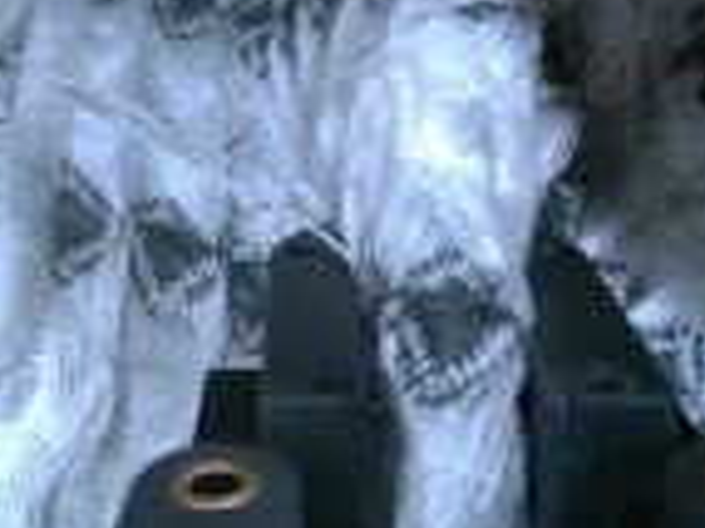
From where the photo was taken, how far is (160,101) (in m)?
0.10

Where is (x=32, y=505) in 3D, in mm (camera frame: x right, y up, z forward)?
(-26, -19, 85)

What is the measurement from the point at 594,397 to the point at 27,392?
45mm

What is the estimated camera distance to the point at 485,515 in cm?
8.1

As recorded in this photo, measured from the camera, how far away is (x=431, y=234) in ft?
0.29

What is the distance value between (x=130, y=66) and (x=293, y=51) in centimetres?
1.6

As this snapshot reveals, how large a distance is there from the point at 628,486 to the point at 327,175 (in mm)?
38

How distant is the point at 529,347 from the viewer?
8.4 cm

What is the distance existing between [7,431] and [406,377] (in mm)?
33

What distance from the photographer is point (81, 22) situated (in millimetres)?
102

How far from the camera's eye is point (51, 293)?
0.09 m

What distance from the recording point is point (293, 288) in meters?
0.09

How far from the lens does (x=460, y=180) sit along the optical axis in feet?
0.29

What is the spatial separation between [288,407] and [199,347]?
21 millimetres

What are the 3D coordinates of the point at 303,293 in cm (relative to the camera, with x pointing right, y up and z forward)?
(-0.4, -0.2, 8.8)

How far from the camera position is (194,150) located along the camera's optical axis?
0.10m

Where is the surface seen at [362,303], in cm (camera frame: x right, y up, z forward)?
(0.1, -0.3, 8.9)

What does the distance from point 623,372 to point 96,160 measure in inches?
1.96
